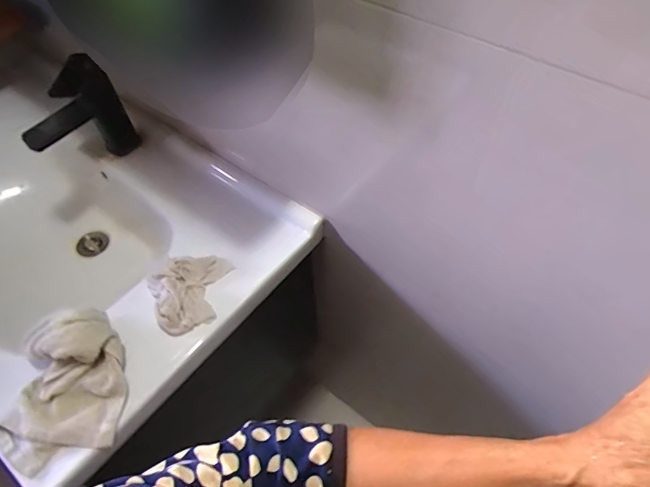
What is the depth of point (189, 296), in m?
0.591
